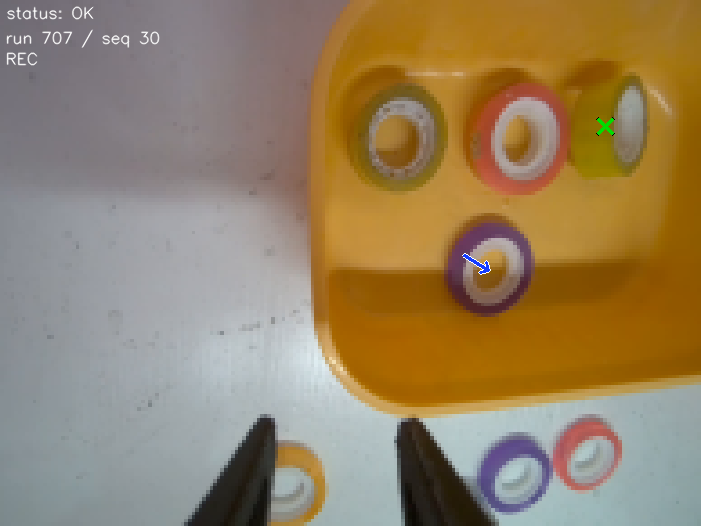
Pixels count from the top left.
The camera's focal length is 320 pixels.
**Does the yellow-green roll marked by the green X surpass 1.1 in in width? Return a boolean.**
True

